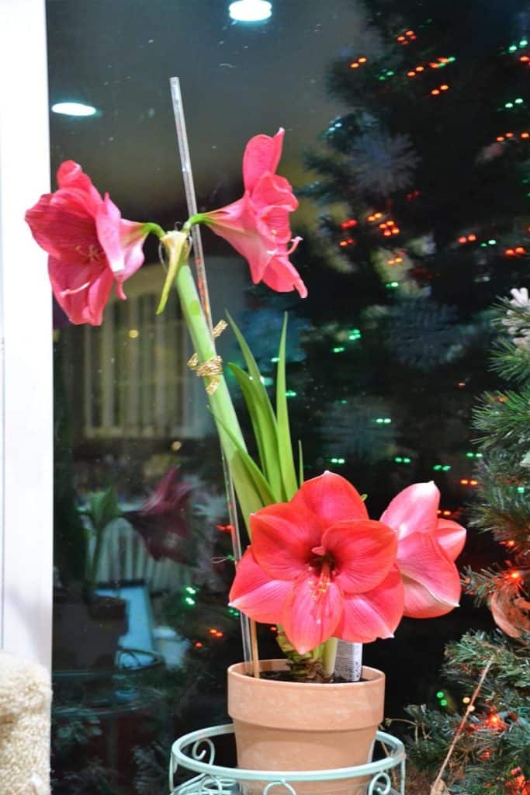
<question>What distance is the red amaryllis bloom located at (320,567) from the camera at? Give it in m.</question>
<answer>From the lens, the red amaryllis bloom located at (320,567) is about 1.44 m away.</answer>
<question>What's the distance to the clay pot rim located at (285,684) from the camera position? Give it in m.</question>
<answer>The estimated depth of the clay pot rim located at (285,684) from the camera is 1.43 m.</answer>
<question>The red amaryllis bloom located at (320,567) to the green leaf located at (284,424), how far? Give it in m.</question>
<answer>From the red amaryllis bloom located at (320,567) to the green leaf located at (284,424) it is 0.16 m.</answer>
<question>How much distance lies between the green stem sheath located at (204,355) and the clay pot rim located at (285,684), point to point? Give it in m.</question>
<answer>The distance of the green stem sheath located at (204,355) from the clay pot rim located at (285,684) is about 0.34 m.</answer>
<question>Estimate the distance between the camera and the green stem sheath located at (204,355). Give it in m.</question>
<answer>The camera sees the green stem sheath located at (204,355) at a depth of 1.51 m.</answer>
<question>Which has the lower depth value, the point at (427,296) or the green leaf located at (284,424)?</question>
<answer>Of the point at (427,296) and the green leaf located at (284,424), the camera is closer to the green leaf located at (284,424).</answer>
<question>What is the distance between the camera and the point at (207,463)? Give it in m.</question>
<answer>The point at (207,463) appears at a camera distance of 1.89 m.</answer>
